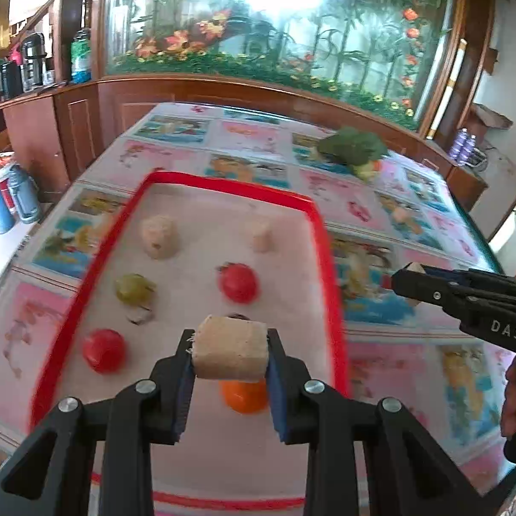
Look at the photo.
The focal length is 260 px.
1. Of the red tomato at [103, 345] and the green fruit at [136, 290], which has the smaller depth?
The red tomato.
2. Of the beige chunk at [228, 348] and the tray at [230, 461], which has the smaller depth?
The beige chunk.
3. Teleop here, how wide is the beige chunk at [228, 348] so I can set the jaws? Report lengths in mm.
30mm.
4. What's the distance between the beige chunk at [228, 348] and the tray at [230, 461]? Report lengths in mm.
100mm.
